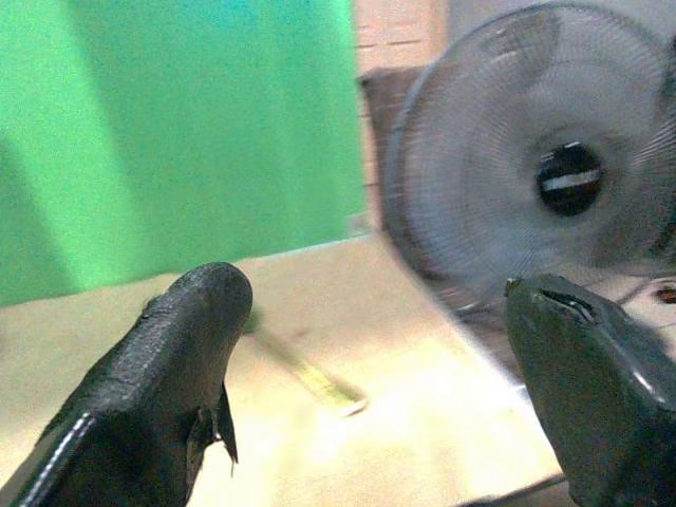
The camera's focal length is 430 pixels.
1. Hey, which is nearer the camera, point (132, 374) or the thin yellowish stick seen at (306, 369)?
point (132, 374)
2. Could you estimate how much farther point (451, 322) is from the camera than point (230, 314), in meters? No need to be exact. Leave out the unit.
0.27
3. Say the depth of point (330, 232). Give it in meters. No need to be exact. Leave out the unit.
0.51
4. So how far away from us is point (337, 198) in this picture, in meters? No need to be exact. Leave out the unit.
0.49
